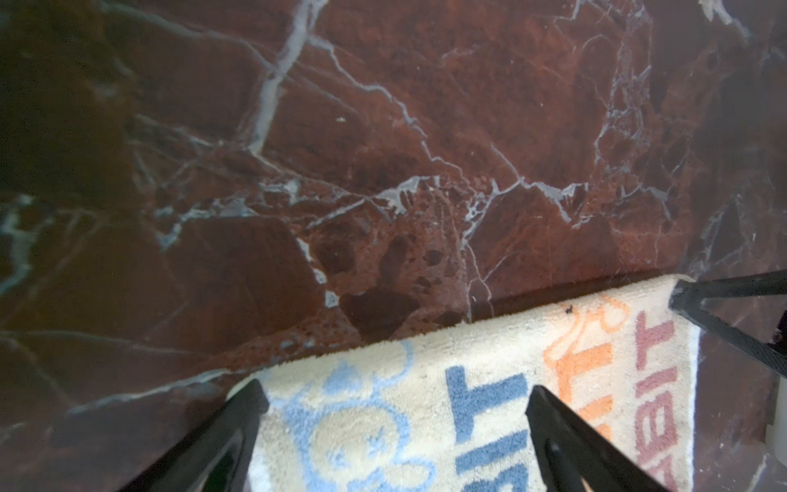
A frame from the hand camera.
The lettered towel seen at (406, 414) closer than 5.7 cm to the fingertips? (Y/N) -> Y
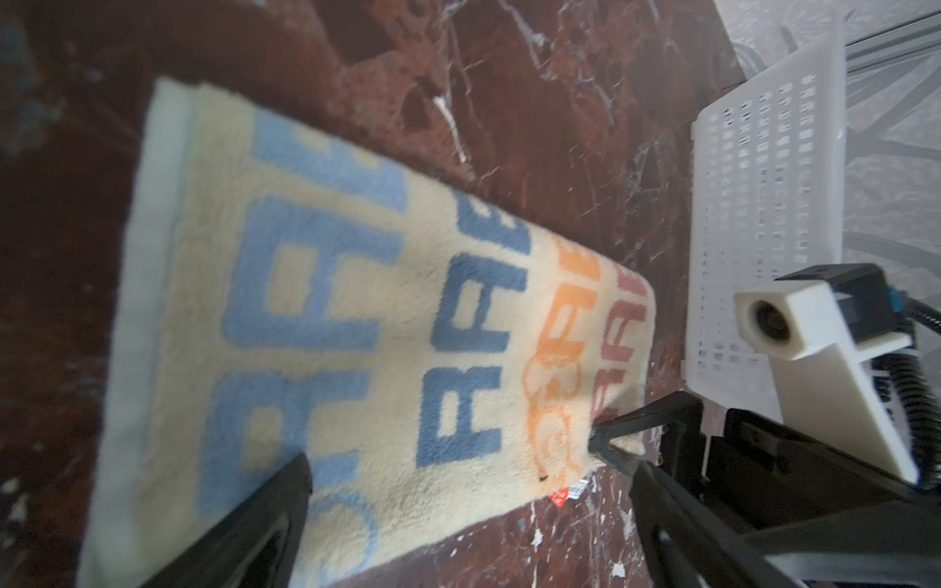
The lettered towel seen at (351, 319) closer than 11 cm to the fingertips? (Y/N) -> Y
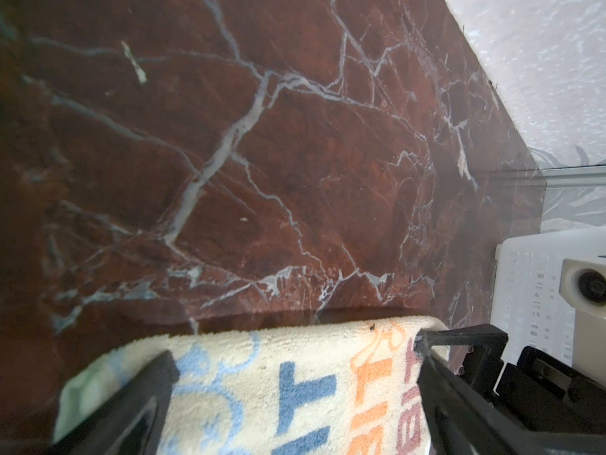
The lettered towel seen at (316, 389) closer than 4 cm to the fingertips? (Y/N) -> N
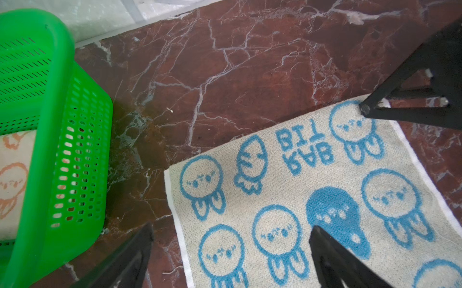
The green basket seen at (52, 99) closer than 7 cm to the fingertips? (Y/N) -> N
